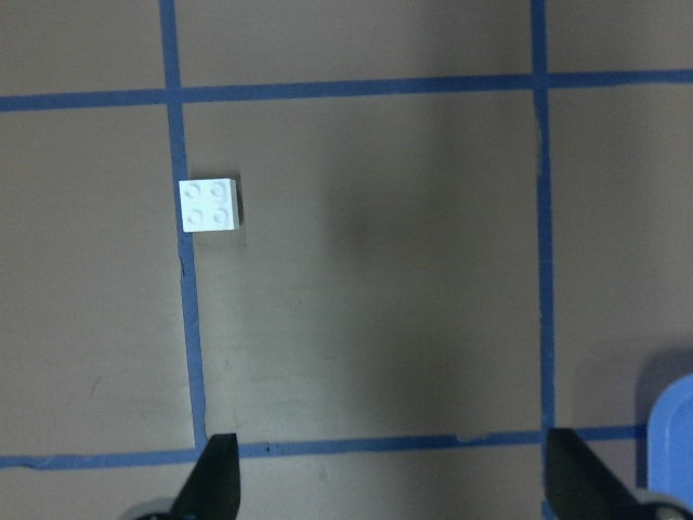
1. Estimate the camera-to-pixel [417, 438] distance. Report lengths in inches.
The depth is 14.0 inches.
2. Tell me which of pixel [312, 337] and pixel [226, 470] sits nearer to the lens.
Pixel [226, 470], it seems.
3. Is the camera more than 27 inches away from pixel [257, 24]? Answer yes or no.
No
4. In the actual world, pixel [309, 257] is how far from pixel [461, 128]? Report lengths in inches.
5.3 inches or so.
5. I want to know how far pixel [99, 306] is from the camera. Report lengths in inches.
Estimated at 13.5 inches.
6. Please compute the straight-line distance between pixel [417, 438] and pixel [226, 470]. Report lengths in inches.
Approximately 9.8 inches.
